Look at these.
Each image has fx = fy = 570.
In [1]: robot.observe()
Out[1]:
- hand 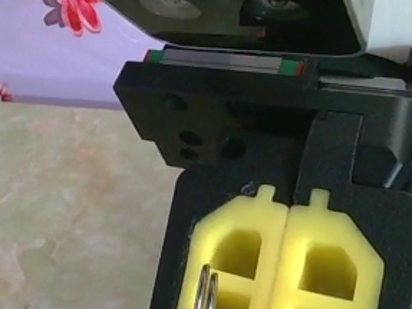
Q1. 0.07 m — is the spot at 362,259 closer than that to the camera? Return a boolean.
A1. False

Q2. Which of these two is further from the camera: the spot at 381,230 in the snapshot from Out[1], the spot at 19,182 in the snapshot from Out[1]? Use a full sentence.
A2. Comparing the spot at 19,182 in the snapshot from Out[1] and the spot at 381,230 in the snapshot from Out[1], the more distant object is the spot at 19,182 in the snapshot from Out[1].

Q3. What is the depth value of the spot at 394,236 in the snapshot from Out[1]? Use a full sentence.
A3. Seen from the camera, the spot at 394,236 in the snapshot from Out[1] lies at a depth of 0.107 m.

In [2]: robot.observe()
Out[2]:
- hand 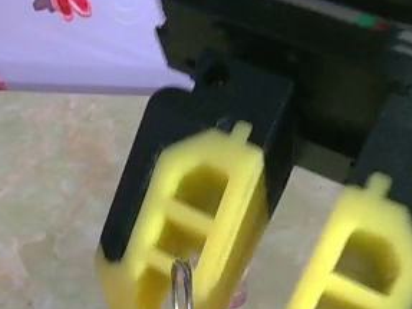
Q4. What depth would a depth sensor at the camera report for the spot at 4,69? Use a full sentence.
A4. Seen from the camera, the spot at 4,69 lies at a depth of 0.721 m.

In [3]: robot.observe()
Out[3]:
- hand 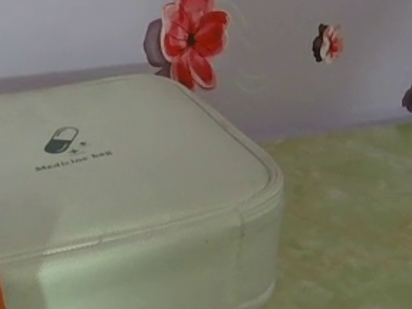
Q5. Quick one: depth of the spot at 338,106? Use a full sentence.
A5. Seen from the camera, the spot at 338,106 lies at a depth of 0.660 m.

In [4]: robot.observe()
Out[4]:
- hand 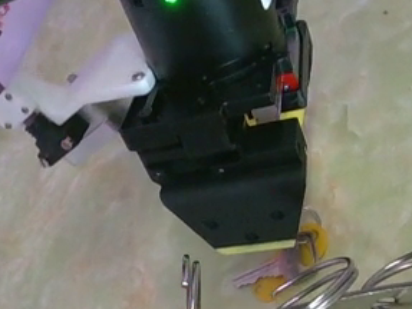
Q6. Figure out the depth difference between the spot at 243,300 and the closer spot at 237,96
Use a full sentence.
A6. The distance from the camera to the spot at 243,300 exceeds that to the spot at 237,96 by 0.092 m.

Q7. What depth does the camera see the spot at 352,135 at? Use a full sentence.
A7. Looking through the camera, the spot at 352,135 is about 0.307 m away.

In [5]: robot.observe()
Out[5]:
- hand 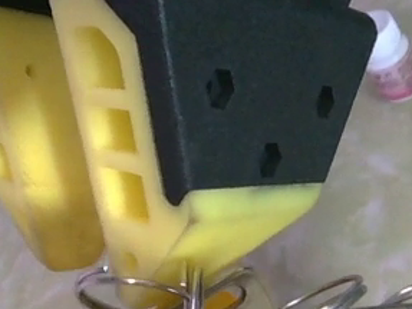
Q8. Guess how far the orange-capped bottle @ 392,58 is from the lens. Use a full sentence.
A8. Relative to the camera, the orange-capped bottle @ 392,58 sits at a depth of 0.313 m.

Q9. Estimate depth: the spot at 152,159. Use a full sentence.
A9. The distance between the lens and the spot at 152,159 is 0.084 m.

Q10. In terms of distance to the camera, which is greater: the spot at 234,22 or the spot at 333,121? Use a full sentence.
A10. Of the spot at 234,22 and the spot at 333,121, the more distant from the viewpoint is the spot at 333,121.

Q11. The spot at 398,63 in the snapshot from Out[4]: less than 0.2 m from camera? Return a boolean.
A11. False

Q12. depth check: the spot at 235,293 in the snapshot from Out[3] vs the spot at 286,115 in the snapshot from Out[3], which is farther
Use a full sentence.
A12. Ranking the spot at 235,293 in the snapshot from Out[3] and the spot at 286,115 in the snapshot from Out[3] by depth, the farther comes out as the spot at 286,115 in the snapshot from Out[3].

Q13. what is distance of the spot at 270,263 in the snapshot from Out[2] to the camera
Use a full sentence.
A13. Along the camera's viewing axis, the spot at 270,263 in the snapshot from Out[2] is 0.414 m out.

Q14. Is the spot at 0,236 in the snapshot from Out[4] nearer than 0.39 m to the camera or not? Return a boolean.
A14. False

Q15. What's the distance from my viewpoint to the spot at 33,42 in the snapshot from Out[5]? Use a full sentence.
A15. From the lens, the spot at 33,42 in the snapshot from Out[5] is about 0.116 m away.

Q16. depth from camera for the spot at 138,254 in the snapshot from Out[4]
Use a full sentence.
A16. In camera coordinates, the spot at 138,254 in the snapshot from Out[4] has a depth of 0.366 m.

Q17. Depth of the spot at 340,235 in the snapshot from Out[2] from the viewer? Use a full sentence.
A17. The range from the camera to the spot at 340,235 in the snapshot from Out[2] is 0.104 m.

